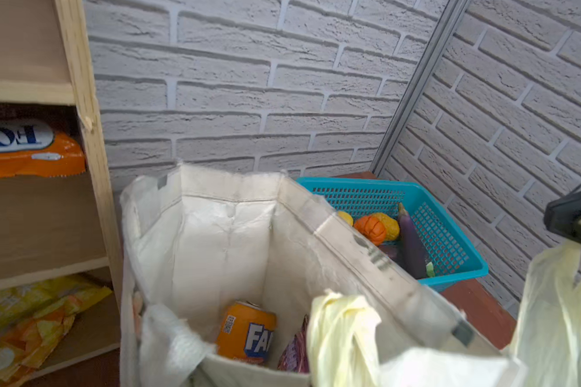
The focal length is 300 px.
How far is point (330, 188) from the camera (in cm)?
62.6
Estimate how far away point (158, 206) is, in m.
0.242
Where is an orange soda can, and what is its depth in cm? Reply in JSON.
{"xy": [246, 334], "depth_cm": 33.7}
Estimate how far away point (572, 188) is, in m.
0.595
